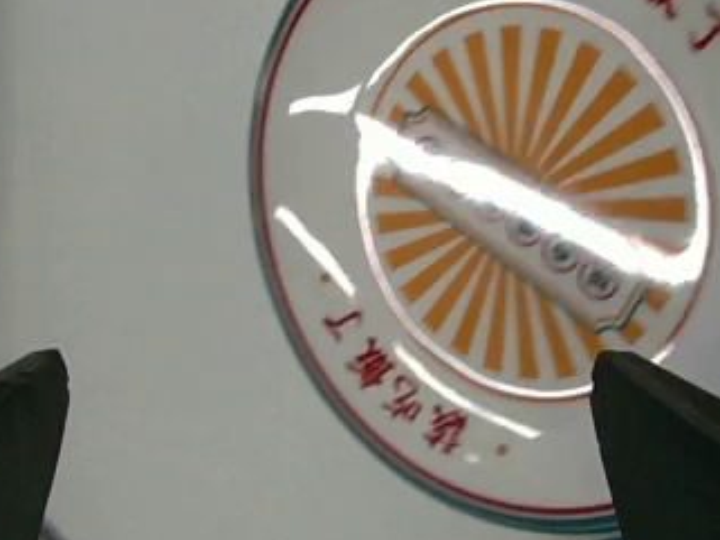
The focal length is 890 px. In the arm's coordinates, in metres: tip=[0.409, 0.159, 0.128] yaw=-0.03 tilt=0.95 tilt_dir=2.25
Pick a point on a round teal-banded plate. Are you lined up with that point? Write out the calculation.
Round teal-banded plate: pixel (546, 144)
Spot straight below the gripper: (658, 249)
Gap right in the image ≈ -0.036 m
Gap up in the image ≈ 0.029 m
Image right, in the arm's axes = (cos(yaw), sin(yaw)) = (cos(-0.03), sin(-0.03)) = (1.000, -0.030)
Image up, in the arm's axes = (-sin(yaw), cos(yaw)) = (0.030, 1.000)
Move = gap right · image right + gap up · image up = -0.036 · (1.000, -0.030) + 0.029 · (0.030, 1.000) = (-0.035, 0.030) m
Target = tip + move = (0.409, 0.159) + (-0.035, 0.030) = (0.374, 0.189) m
Length of the move = √((-0.035)² + 0.030²) = 0.046 m
Lined up (within 0.02 m)? 0.046 ≥ 0.02, so no
